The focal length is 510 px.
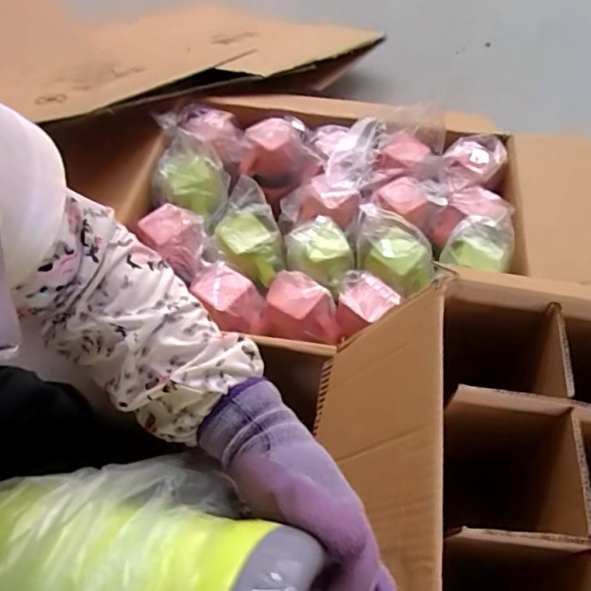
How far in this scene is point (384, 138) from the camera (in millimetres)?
812

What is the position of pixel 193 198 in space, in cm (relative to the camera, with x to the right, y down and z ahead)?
(-15.1, -14.6, 76.7)

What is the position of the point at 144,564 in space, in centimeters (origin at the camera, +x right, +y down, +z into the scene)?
(-6.8, 12.2, 23.2)

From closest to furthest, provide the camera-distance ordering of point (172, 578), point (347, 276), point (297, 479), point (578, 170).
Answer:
point (172, 578), point (297, 479), point (347, 276), point (578, 170)

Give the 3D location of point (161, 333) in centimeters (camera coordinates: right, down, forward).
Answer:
(-8.8, 2.5, 33.9)

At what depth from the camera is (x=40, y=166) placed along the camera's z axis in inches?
11.30

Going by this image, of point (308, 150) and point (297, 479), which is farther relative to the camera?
point (308, 150)

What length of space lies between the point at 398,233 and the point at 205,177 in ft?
0.990

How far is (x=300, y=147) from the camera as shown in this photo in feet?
2.593

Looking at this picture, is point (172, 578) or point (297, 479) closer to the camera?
point (172, 578)

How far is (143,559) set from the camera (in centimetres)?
23.4

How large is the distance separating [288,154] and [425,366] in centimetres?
48.1

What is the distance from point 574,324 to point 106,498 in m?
0.423

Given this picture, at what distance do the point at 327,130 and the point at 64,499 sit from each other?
0.701 m

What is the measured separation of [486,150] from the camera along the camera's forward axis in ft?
2.709

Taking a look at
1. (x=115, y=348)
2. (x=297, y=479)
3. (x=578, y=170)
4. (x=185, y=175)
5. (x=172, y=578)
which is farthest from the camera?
(x=578, y=170)

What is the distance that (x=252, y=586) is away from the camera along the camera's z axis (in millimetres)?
229

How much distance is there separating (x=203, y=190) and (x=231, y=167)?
9.5 centimetres

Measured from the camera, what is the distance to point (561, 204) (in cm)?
104.6

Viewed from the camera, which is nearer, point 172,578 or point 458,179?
point 172,578

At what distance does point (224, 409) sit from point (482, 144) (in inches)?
27.57

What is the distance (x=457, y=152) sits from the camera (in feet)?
2.647

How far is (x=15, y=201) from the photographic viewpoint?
0.268 metres
